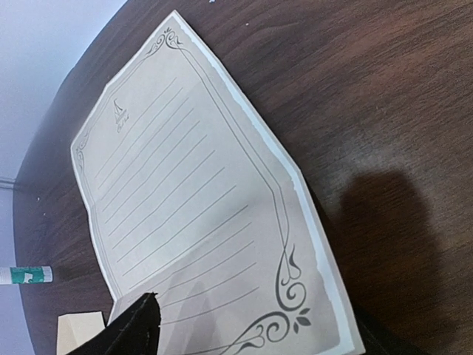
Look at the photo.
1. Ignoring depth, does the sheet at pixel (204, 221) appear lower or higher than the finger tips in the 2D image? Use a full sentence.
The sheet at pixel (204, 221) is higher in the 2D image.
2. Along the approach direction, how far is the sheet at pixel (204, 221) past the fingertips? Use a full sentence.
Looking down the gripper's axis, the fingertips are behind the sheet at pixel (204, 221) by 5.5 cm.
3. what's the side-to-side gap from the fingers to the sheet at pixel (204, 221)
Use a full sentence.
The sideways correction needed to align the end effector with the sheet at pixel (204, 221) is 2.2 cm left.
